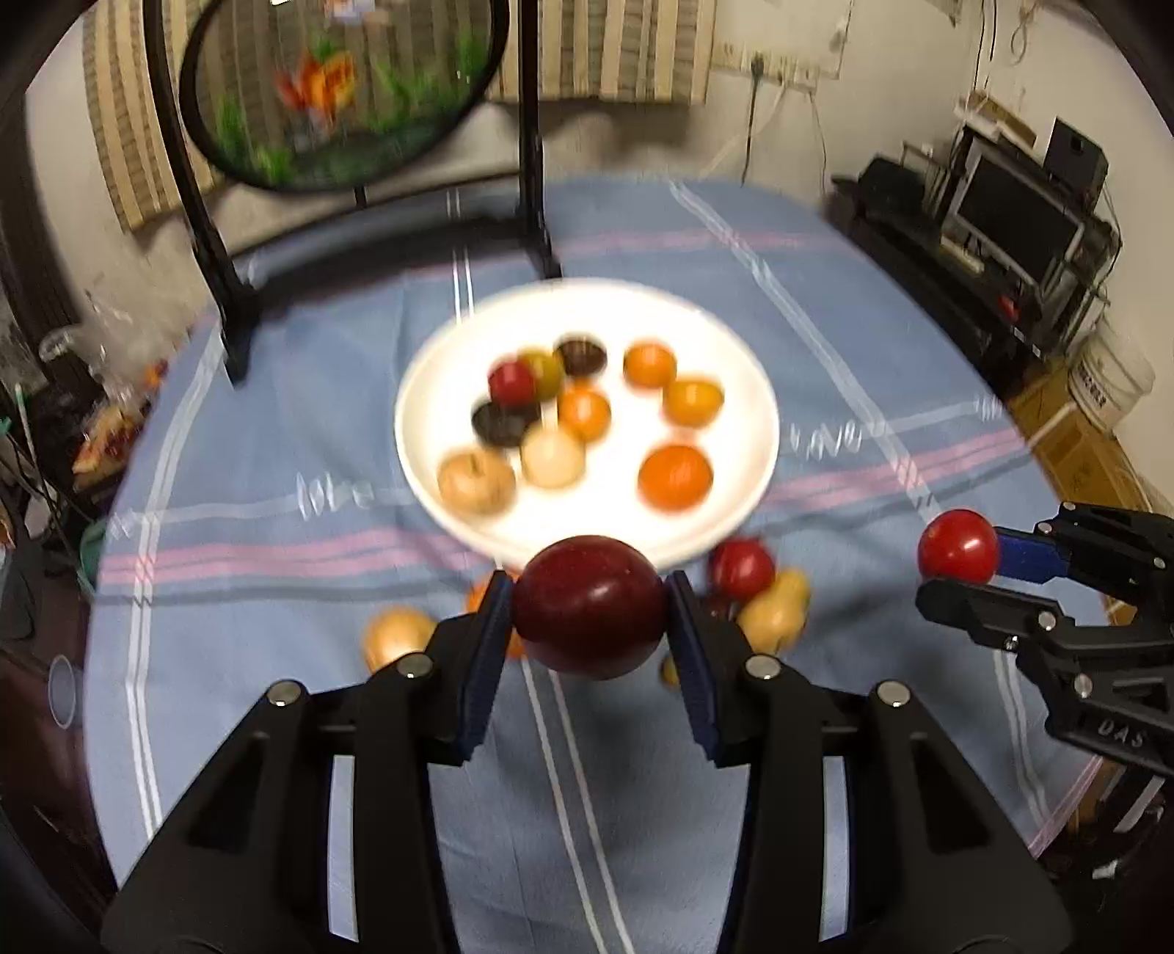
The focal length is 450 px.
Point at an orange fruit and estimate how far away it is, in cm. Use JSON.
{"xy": [674, 478], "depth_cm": 24.9}
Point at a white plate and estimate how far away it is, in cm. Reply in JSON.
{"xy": [442, 389], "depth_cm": 31.1}
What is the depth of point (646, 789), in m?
0.184
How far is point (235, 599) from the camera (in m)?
0.221
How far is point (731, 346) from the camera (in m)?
0.326
